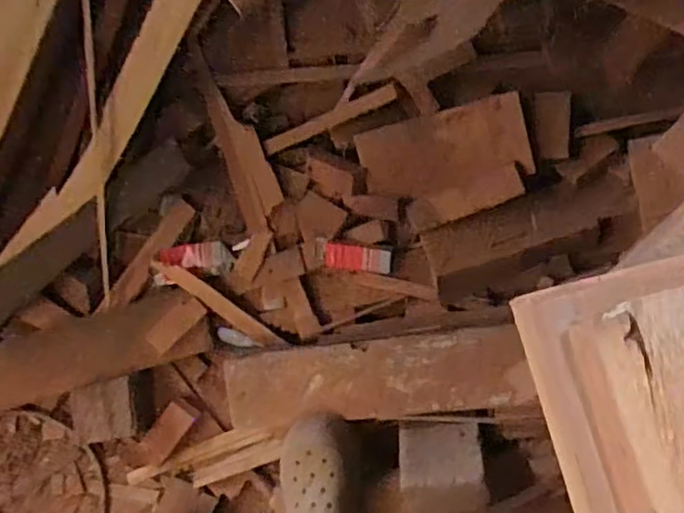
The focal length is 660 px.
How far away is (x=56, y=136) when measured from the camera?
3.697 ft

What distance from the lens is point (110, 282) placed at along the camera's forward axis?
110.3 cm

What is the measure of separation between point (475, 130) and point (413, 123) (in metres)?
0.092

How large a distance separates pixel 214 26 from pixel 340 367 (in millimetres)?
551

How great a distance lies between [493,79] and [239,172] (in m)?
0.429

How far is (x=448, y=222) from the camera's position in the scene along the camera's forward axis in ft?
3.219

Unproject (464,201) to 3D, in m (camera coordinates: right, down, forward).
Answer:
(0.182, -0.082, 0.974)

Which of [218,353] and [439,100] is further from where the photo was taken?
[218,353]

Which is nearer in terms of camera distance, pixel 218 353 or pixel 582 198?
pixel 582 198

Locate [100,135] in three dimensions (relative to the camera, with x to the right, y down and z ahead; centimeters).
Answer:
(-37.4, -18.8, 102.6)

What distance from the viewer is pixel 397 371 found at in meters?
0.958

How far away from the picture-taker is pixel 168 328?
1.113 metres

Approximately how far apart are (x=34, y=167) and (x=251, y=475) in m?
0.636

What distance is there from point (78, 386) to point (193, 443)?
0.215 metres

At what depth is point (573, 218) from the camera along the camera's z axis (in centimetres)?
96.8

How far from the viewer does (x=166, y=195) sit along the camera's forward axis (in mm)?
1105

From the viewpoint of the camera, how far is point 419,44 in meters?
0.945

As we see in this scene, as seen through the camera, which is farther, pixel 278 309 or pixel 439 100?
pixel 278 309

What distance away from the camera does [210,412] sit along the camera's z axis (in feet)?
3.651

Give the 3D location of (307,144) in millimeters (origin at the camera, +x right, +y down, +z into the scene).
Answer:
(-55, -179, 1050)

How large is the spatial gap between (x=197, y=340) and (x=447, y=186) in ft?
1.596
